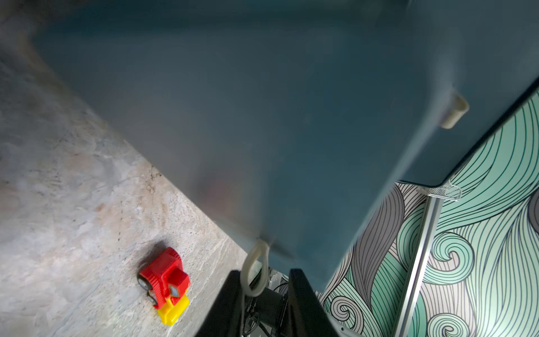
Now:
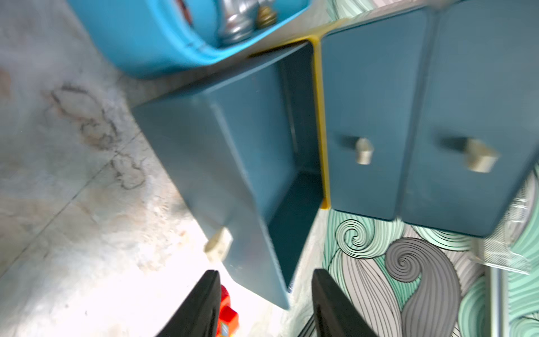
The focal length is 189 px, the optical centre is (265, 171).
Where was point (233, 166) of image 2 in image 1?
moved
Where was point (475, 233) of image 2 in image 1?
[430, 184]
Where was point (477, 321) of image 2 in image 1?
[411, 237]
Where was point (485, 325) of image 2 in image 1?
[416, 238]
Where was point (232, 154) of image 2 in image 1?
moved
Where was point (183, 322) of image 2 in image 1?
on the gripper
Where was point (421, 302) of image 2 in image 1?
[371, 225]
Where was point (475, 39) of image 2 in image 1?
out of view
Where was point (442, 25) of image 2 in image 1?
out of view
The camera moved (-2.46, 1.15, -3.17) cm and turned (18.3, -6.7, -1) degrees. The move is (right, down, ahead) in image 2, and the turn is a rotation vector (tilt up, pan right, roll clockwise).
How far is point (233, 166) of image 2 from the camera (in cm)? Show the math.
Match in image 1: it moved, so can't triangulate
Depth by eye ≈ 9.0 cm
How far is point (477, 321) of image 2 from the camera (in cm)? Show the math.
Match in image 1: (411, 237)
Lens distortion: small, but non-square pixels can throw off triangulation
Depth by eye ≈ 47.7 cm
